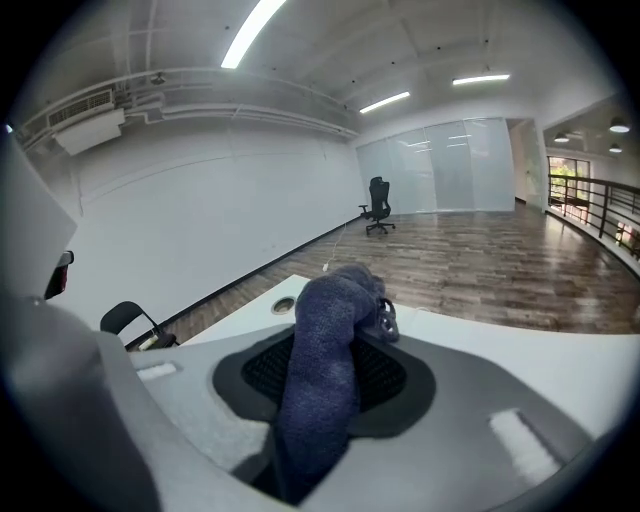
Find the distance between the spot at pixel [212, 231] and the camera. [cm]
199.1 centimetres
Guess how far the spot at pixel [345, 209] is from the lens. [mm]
4220 millimetres
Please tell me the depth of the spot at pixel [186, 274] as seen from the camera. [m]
1.746 metres
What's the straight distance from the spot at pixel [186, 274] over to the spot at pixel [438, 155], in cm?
560.3 centimetres
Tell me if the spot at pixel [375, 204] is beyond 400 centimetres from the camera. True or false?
false
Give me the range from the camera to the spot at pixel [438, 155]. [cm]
279.5 centimetres
